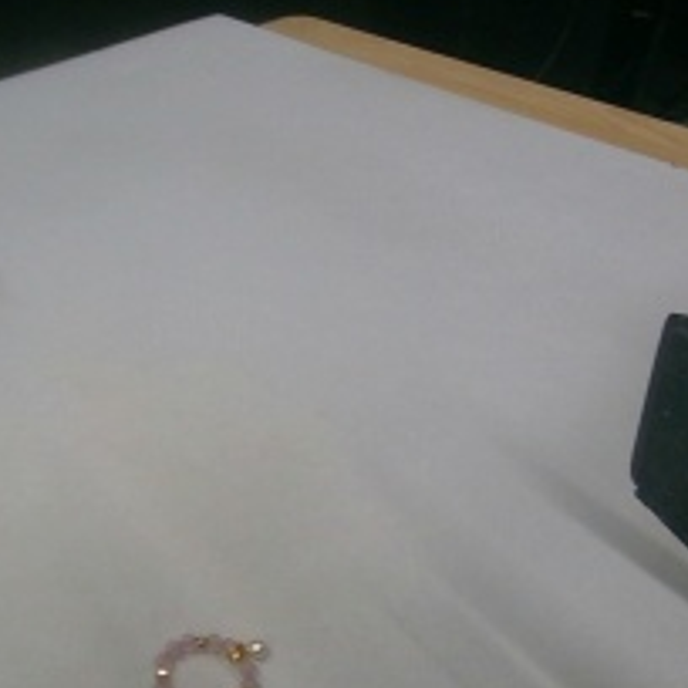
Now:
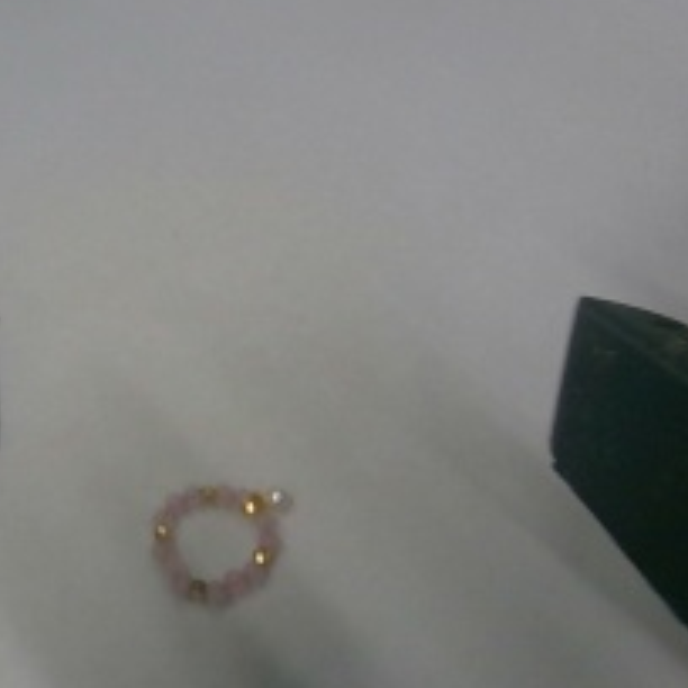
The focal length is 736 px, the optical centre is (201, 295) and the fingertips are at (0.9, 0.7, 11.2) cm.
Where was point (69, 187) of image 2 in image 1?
[81, 353]
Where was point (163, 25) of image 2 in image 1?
[168, 216]
